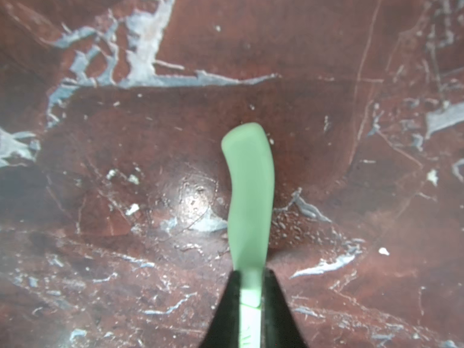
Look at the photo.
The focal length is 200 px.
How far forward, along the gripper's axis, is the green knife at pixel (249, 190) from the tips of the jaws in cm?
1.1 centimetres
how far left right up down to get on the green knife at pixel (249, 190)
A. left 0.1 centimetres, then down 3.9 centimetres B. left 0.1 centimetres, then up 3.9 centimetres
B
